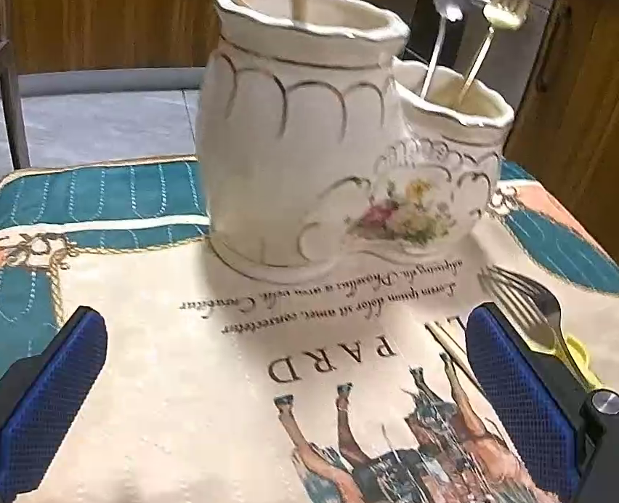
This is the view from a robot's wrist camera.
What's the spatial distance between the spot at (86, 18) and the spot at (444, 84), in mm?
1409 millimetres
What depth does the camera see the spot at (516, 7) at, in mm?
238 millimetres
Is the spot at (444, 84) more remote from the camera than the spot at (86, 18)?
No
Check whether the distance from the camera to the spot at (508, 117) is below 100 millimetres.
No
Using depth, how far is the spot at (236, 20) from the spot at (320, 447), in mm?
169 millimetres
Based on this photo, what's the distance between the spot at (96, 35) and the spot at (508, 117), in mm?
1470 millimetres
